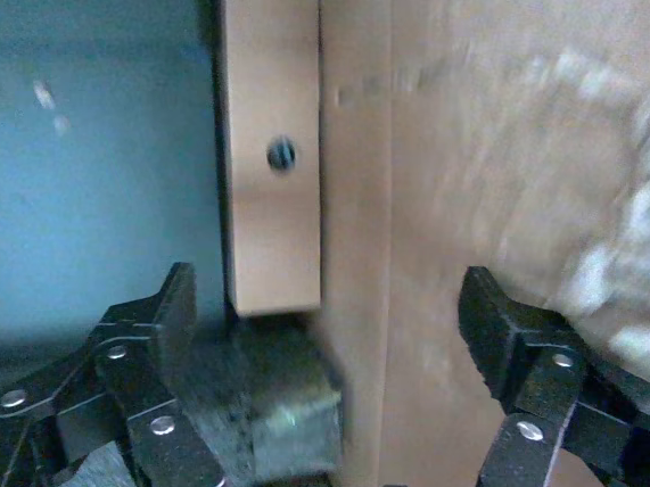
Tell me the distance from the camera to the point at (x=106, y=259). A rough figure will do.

303 millimetres

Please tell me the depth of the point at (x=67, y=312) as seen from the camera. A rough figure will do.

302 millimetres

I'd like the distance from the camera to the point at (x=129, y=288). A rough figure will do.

308 millimetres

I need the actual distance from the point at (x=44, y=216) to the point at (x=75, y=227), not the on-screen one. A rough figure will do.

18 millimetres

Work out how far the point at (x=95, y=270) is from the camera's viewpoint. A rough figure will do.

302 millimetres

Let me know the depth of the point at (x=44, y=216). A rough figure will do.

290 millimetres

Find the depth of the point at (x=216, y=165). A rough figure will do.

311 millimetres

